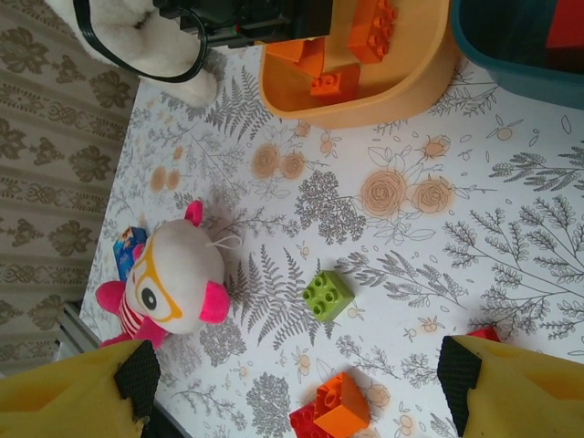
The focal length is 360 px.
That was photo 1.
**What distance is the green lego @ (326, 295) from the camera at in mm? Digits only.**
294

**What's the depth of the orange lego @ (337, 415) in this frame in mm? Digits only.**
264

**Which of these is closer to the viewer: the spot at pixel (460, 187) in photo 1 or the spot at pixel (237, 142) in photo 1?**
spot at pixel (460, 187) in photo 1

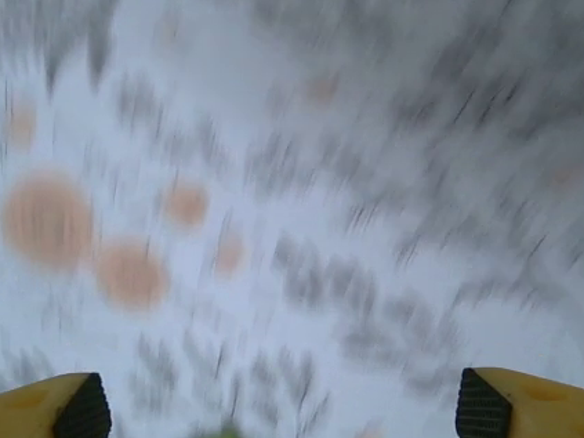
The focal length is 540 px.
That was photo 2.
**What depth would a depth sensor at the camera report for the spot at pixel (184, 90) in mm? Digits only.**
207

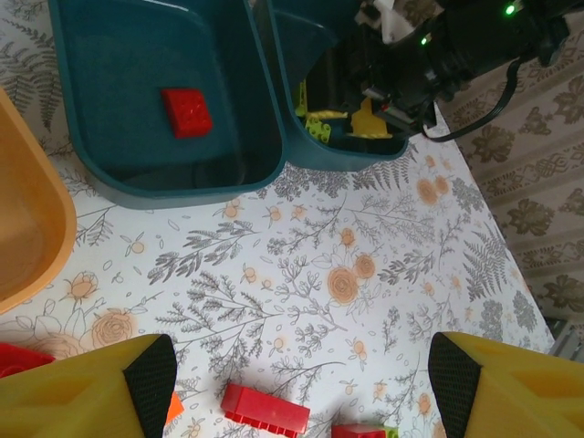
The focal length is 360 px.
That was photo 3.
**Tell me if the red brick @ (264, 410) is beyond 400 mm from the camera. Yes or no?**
no

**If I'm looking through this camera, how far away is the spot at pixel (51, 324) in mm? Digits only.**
242

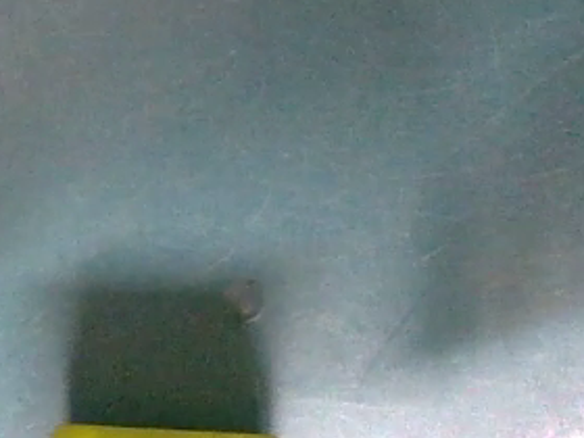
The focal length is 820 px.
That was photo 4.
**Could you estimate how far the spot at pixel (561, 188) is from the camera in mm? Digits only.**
110

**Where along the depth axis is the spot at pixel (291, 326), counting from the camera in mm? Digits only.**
113

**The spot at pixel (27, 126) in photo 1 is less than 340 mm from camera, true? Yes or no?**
no

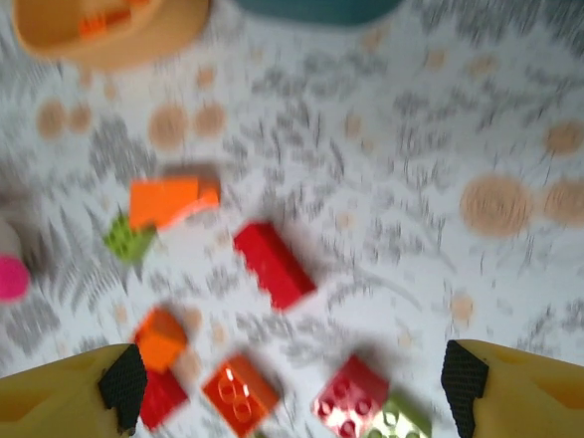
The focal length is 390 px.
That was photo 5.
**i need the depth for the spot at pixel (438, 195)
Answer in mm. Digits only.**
252

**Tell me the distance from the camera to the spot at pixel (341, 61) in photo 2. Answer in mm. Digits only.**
203

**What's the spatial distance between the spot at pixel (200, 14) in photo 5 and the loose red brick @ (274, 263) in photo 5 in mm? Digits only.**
209

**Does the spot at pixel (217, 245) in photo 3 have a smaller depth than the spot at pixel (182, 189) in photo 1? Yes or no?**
yes

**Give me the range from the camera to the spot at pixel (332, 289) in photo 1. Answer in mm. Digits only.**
294

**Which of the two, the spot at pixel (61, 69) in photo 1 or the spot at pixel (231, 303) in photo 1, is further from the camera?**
spot at pixel (61, 69) in photo 1

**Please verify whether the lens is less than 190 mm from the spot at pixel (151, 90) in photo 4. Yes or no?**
yes

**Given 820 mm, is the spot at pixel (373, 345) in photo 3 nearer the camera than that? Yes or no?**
yes

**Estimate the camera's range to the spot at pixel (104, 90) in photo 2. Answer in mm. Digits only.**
208

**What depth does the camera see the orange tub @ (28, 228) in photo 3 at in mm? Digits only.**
248

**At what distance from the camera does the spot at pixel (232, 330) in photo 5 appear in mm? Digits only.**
299

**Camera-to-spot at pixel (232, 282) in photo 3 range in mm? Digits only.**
318

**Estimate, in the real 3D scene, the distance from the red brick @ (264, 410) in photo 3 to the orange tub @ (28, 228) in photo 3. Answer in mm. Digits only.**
216

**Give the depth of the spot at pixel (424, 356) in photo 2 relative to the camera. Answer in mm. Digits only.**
223

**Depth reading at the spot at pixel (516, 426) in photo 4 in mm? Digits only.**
118

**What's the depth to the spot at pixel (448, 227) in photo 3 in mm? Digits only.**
507

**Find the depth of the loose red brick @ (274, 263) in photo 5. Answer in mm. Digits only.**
256

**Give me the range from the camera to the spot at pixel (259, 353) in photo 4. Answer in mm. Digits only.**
113

